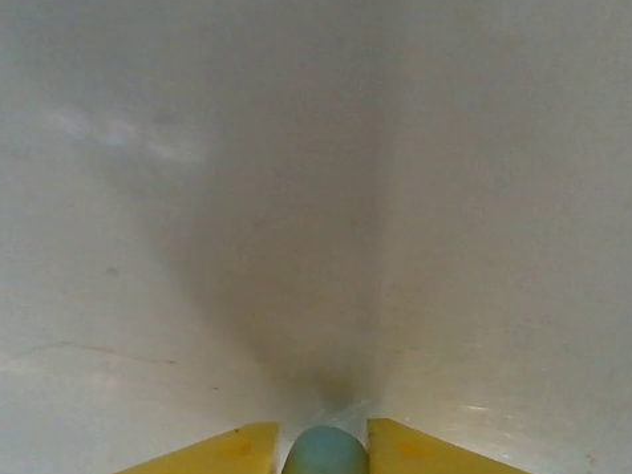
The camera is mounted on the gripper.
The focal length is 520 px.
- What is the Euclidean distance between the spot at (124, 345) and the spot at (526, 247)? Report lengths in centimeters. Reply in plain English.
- Around 6.3 cm.
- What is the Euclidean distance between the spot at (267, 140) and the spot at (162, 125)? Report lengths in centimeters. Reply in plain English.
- Around 1.2 cm.
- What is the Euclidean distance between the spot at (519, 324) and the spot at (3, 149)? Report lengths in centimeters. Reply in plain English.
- Around 7.3 cm.
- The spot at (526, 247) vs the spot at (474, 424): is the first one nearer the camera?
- Yes
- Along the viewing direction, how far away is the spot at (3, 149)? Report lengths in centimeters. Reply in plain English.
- Around 6.5 cm.
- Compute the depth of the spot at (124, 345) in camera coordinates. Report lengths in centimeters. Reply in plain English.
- It's about 8.4 cm away.
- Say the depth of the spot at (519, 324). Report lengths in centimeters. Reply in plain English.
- About 7.4 cm from the camera.
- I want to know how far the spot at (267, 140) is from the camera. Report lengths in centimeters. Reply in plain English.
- About 6.2 cm from the camera.
